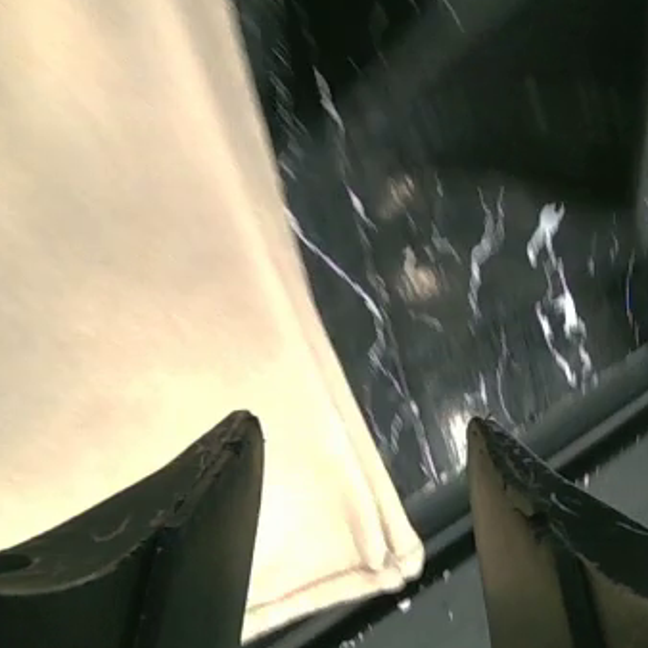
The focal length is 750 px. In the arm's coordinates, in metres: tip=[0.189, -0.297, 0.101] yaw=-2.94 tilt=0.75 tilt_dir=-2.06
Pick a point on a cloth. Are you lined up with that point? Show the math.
Cloth: at (33, 273)
Going straight down, the gripper lands at: (217, 323)
Error right in the image ≈ -0.049 m
Error up in the image ≈ 0.020 m
Image right, in the arm's axes = (cos(yaw), sin(yaw)) = (cos(-2.94), sin(-2.94)) = (-0.980, -0.200)
Image up, in the arm's axes = (-sin(yaw), cos(yaw)) = (0.200, -0.980)
Move = error right · image right + error up · image up = -0.049 · (-0.980, -0.200) + 0.020 · (0.200, -0.980) = (0.052, -0.010) m
Goal = tip + move = (0.189, -0.297) + (0.052, -0.010) = (0.241, -0.307) m
Length of the move = √(0.052² + (-0.010)²) = 0.053 m
Lined up (within 0.02 m)? 0.053 ≥ 0.02, so no
